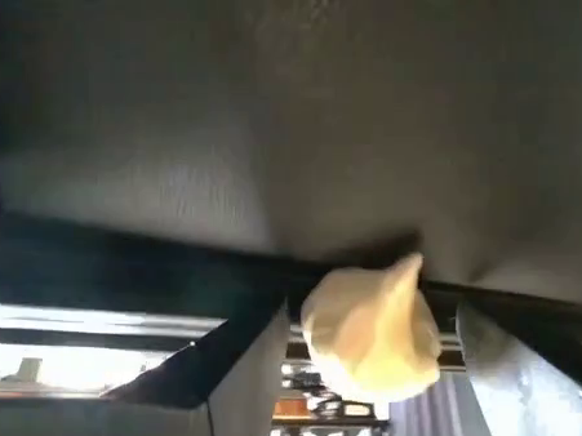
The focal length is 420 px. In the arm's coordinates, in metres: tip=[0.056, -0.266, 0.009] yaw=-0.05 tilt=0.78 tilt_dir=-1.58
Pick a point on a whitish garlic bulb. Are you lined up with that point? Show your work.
Whitish garlic bulb: pixel (369, 328)
Going straight down, the gripper lands at: (373, 310)
Error right in the image ~ -0.003 m
Error up in the image ~ 0.014 m (as if seen from straight overhead; perspective puts the point's pixel below the landing spot)
Image right, in the arm's axes = (cos(yaw), sin(yaw)) = (cos(-0.05), sin(-0.05)) = (0.999, -0.050)
Image up, in the arm's axes = (-sin(yaw), cos(yaw)) = (0.050, 0.999)
Move = error right * image right + error up * image up = -0.003 * (0.999, -0.050) + 0.014 * (0.050, 0.999) = (-0.002, 0.014) m
Target = tip + move = (0.056, -0.266) + (-0.002, 0.014) = (0.054, -0.252) m
Length of the move = sqrt((-0.002)**2 + 0.014**2) = 0.014 m
Lined up (within 0.02 m)? 0.014 < 0.02, so yes
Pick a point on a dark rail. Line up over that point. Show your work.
Dark rail: pixel (125, 258)
Going straight down, the gripper lands at: (373, 310)
Error right in the image ~ -0.060 m
Error up in the image ~ 0.015 m
Image right, in the arm's axes = (cos(yaw), sin(yaw)) = (cos(-0.05), sin(-0.05)) = (0.999, -0.050)
Image up, in the arm's axes = (-sin(yaw), cos(yaw)) = (0.050, 0.999)
Move = error right * image right + error up * image up = -0.060 * (0.999, -0.050) + 0.015 * (0.050, 0.999) = (-0.059, 0.018) m
Target = tip + move = (0.056, -0.266) + (-0.059, 0.018) = (-0.003, -0.248) m
Length of the move = sqrt((-0.059)**2 + 0.018**2) = 0.062 m
Lined up already (within 0.02 m)? 0.062 >= 0.02, so no
